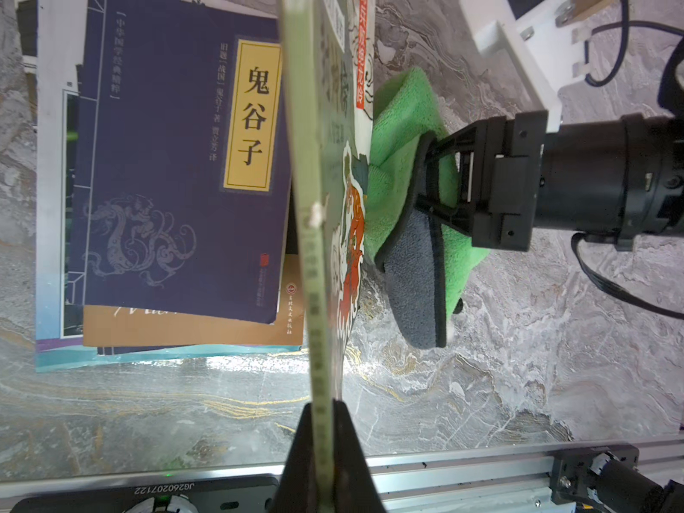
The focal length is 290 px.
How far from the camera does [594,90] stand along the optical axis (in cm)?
41.0

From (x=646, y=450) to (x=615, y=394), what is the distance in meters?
0.156

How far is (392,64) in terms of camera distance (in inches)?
11.34

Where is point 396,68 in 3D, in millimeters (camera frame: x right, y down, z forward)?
(54, -177, 290)

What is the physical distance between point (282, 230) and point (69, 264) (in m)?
0.146

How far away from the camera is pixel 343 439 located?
7.5 cm

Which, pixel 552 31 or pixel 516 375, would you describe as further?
pixel 516 375

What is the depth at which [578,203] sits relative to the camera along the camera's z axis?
0.164 meters

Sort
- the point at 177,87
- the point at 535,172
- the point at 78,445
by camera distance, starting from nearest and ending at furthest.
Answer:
the point at 535,172 → the point at 177,87 → the point at 78,445

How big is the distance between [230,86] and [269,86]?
0.081 feet

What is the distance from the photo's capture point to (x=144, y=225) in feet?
0.582

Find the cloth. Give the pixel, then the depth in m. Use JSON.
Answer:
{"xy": [400, 110], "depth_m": 0.210}

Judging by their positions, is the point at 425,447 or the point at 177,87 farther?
the point at 425,447

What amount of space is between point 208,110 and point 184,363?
18.8 cm

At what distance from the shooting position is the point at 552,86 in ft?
0.551

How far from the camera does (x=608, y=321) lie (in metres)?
0.467

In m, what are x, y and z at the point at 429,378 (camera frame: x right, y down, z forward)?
(0.100, 0.132, 0.340)

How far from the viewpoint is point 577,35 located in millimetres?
163
